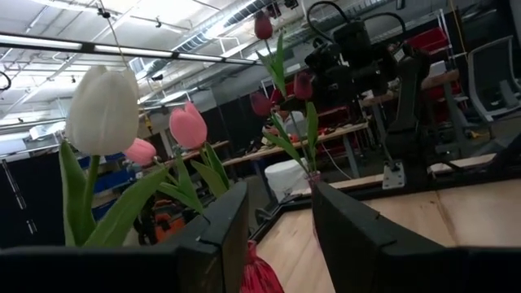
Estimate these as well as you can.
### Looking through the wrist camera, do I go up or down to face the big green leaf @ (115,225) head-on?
Should be down.

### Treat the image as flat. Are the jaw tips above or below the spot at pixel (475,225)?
In the image, the jaw tips are above the spot at pixel (475,225).

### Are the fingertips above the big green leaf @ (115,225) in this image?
Yes.

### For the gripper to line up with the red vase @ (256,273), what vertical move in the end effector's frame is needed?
It's 24.4 centimetres down.

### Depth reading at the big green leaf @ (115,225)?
Estimated at 13.6 centimetres.

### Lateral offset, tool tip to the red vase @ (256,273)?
2.0 centimetres to the left, roughly.

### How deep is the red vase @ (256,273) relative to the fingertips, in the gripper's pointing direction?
19.9 centimetres along the approach axis.

